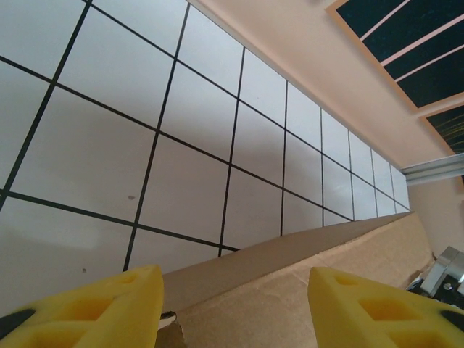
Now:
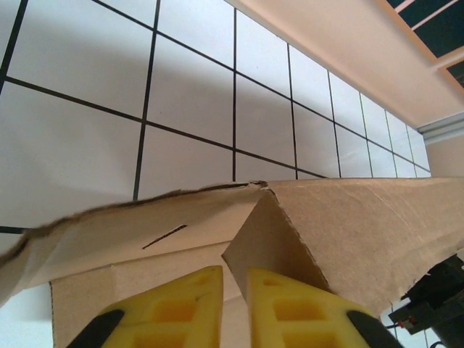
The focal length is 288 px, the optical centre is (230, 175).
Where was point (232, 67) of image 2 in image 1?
[236, 95]
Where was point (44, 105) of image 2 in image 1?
[79, 107]
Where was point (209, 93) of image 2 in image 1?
[214, 114]
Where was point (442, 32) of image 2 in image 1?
[421, 86]
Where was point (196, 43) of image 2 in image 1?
[207, 71]
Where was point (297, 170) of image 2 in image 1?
[284, 190]
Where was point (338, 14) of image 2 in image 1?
[333, 61]
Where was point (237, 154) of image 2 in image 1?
[232, 169]
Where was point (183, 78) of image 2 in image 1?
[194, 99]
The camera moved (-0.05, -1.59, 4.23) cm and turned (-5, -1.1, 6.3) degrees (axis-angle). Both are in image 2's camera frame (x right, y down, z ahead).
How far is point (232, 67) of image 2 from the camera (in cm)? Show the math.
Match in image 1: (236, 95)
Lens distortion: small
Without the rotation = (236, 95) rotated by (5, 1.1, -6.3) degrees = (231, 67)
Disparity in x = 231 - 232 = -1 px, too small to triangulate
Depth ≈ 33.7 cm
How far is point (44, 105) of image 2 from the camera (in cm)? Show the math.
Match in image 1: (79, 107)
Lens distortion: small
Without the rotation = (79, 107) rotated by (5, 1.1, -6.3) degrees = (75, 98)
Disparity in x = 75 - 44 = 31 px
Pixels from centre = 75 - 230 = -155 px
Depth = (focal length × move right - pixels from centre × move ahead) / disparity = (288 × (-0.05) - (-155) × 4.23) / 31 = (-14.4 - (-655.65)) / 31 = 641.25 / 31 = 20.7 cm
